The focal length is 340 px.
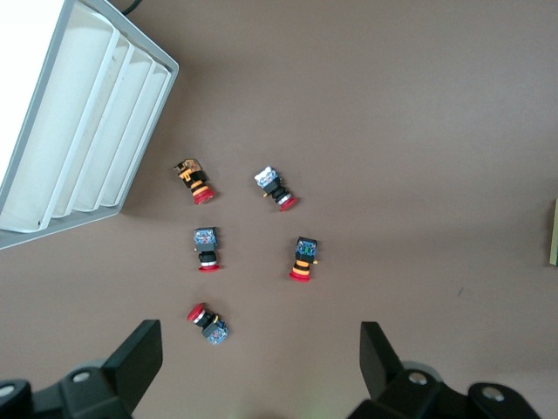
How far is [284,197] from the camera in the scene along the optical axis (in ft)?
1.931

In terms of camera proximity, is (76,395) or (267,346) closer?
(76,395)

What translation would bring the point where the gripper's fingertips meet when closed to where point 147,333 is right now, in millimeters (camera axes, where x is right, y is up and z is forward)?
(-44, 13, -27)

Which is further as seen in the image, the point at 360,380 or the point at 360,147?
the point at 360,380

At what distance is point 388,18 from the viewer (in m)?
0.563

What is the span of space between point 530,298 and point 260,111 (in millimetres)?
610

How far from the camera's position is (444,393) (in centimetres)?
10.2

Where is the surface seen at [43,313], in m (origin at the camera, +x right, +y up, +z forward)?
(-0.468, -0.197, 0.657)

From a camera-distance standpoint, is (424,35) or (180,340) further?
(180,340)

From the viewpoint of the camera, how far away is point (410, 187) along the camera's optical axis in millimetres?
604

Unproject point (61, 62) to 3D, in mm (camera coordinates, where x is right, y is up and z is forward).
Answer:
(-219, 150, 333)

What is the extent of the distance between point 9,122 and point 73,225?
7.69 inches

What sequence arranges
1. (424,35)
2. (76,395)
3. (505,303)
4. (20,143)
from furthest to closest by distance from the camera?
1. (505,303)
2. (424,35)
3. (20,143)
4. (76,395)

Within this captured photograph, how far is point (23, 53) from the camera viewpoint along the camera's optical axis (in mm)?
311

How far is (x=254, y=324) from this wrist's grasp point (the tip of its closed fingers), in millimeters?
510

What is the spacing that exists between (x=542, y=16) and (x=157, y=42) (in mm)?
647

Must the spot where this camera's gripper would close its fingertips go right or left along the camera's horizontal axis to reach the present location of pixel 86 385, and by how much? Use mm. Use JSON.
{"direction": "left", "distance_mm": 50}

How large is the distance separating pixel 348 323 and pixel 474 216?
0.999 ft

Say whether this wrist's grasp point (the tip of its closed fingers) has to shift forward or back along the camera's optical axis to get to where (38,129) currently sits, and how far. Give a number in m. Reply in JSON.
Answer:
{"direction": "forward", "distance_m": 0.180}

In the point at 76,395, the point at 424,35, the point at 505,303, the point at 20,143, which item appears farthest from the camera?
the point at 505,303

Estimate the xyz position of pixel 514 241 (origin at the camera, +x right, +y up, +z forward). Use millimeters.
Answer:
(428, -52, 615)

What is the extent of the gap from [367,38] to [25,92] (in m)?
0.496

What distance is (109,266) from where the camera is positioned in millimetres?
639

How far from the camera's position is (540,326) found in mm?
638

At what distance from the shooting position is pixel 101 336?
2.168ft

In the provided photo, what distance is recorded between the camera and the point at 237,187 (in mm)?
611

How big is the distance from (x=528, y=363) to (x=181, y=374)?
679 mm
